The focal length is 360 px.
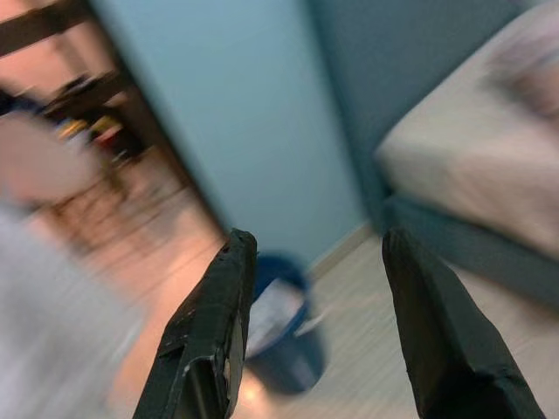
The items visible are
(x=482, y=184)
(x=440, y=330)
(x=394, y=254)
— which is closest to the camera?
(x=440, y=330)

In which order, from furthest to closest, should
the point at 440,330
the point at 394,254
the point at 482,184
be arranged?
1. the point at 482,184
2. the point at 394,254
3. the point at 440,330

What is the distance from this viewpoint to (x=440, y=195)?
97.0 cm

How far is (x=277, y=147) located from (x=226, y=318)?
2.777ft

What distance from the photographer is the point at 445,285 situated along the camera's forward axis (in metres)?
0.075

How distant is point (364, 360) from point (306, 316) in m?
0.208

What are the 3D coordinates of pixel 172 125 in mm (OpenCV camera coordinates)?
(-255, -195, 810)

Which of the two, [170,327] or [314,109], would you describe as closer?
[170,327]

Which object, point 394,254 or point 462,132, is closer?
point 394,254

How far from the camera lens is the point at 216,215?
91.1 centimetres

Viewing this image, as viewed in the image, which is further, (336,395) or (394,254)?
(336,395)

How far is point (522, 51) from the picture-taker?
862 mm

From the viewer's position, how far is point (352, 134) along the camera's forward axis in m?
0.979

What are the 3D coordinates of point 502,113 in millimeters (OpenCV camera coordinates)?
(533, -238, 862)

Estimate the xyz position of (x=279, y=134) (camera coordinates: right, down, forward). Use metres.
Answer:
(-0.013, -0.188, 0.887)

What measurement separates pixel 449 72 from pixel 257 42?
522mm

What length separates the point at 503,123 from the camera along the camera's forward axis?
83.8 centimetres

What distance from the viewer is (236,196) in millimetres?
917

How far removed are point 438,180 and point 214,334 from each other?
98.7 cm

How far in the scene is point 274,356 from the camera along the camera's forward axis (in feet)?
2.800

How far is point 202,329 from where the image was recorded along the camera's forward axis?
0.067 m

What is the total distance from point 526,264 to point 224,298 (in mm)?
1013
